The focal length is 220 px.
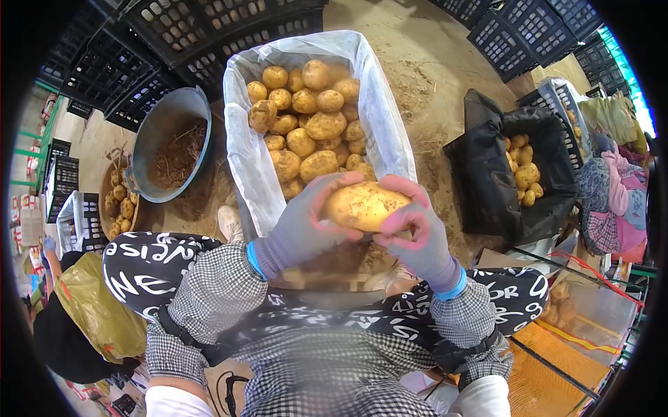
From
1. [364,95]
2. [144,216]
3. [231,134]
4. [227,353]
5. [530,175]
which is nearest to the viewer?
[227,353]

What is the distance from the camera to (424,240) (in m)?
0.239

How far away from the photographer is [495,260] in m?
0.550

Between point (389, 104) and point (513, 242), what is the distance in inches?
19.57

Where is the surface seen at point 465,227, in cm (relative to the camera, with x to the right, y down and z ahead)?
(47.0, 5.3, 69.1)

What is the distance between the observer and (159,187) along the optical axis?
0.572 meters

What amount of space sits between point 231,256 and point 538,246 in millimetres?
1003

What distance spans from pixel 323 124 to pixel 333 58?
21.2 centimetres

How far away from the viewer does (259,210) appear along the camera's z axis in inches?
16.03

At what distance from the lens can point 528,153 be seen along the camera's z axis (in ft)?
1.990

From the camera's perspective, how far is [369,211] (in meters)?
0.247

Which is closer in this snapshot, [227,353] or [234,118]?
[227,353]

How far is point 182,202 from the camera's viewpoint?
2.169 ft

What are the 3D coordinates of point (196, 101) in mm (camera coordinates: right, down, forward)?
(-501, -395, 561)

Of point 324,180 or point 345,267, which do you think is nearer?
point 324,180

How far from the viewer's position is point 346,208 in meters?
0.252

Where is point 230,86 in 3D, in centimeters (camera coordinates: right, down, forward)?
(-25.1, -29.4, 38.8)

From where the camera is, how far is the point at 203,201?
0.688m

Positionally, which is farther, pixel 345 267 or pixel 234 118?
pixel 345 267

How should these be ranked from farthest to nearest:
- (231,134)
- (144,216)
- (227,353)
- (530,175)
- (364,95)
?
(144,216)
(530,175)
(364,95)
(231,134)
(227,353)

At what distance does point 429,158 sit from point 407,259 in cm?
55.5

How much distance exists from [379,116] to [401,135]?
62mm

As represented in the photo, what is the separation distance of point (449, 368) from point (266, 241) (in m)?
0.365
